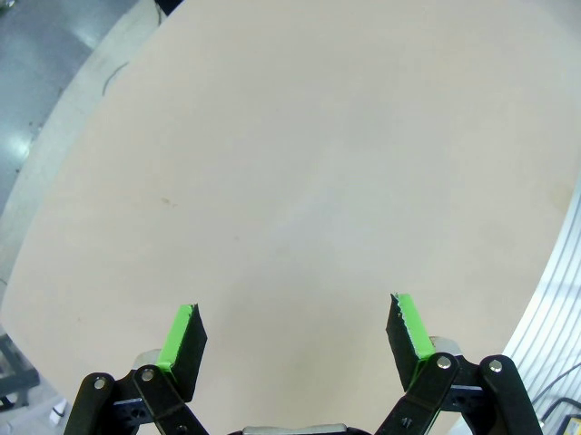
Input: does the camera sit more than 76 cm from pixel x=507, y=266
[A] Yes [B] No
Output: [B]
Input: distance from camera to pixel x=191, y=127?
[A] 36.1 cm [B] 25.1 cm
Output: [A]
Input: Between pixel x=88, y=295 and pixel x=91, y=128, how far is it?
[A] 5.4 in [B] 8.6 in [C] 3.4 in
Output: [B]
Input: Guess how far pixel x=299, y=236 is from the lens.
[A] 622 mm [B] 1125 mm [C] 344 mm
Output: [C]
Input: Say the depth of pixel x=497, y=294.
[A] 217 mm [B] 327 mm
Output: [B]
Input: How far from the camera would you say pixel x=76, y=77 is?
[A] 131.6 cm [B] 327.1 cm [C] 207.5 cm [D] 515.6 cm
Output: [A]
